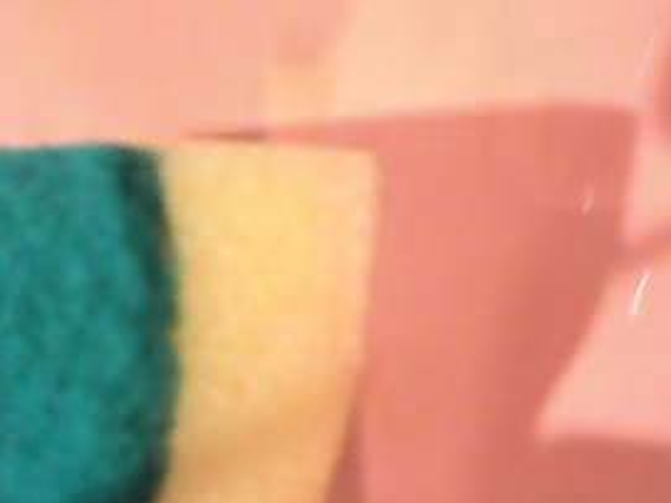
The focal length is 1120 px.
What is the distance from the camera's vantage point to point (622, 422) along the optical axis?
6.49 inches

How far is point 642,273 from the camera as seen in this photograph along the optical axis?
168 mm

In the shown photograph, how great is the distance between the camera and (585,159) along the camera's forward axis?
174 millimetres

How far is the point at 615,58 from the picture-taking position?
17.5 cm

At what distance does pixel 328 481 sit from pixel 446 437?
0.019 m

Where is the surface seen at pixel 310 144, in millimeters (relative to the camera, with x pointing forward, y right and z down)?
(189, -4, -18)

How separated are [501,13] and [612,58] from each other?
0.019 metres

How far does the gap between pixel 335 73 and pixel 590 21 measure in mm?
41

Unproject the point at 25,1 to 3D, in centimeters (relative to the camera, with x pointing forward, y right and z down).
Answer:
(21.5, -6.0, -4.9)

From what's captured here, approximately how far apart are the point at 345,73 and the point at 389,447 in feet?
0.202

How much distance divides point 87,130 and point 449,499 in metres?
0.092

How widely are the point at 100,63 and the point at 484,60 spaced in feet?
0.234

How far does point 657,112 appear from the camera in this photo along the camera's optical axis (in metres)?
0.172

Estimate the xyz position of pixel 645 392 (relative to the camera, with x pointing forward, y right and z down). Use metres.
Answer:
(0.165, 0.043, 0.020)

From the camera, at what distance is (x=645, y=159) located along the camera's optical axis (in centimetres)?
17.1

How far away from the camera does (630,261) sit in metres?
0.169

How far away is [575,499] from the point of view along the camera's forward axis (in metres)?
0.165

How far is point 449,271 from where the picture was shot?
0.177 meters
